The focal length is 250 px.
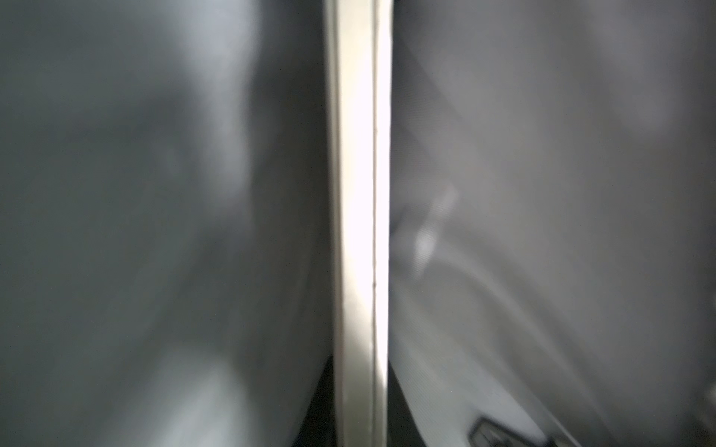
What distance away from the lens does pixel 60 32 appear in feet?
0.220

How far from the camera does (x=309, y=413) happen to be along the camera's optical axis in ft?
0.204

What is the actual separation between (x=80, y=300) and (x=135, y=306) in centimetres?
1.5

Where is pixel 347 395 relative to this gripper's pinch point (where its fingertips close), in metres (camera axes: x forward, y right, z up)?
(-0.039, -0.002, 0.014)

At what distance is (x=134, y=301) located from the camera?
0.287 ft

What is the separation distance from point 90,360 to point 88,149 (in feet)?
0.198

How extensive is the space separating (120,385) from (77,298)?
0.107 feet

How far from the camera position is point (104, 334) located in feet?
0.262

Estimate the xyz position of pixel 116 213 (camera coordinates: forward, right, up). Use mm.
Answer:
(81, -78, 3)

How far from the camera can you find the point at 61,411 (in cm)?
7.2

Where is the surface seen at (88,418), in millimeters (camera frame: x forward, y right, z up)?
(77, -83, -57)

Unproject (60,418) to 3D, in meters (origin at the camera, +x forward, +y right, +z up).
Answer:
(0.071, -0.085, -0.053)

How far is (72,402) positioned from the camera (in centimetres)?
7.4

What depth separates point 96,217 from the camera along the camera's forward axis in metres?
0.077

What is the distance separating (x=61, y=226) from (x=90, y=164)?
0.059 feet

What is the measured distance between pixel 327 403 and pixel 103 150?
9.7cm

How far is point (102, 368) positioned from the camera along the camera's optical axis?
0.080m

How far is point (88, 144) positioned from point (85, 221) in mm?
22

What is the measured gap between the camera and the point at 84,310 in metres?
0.075
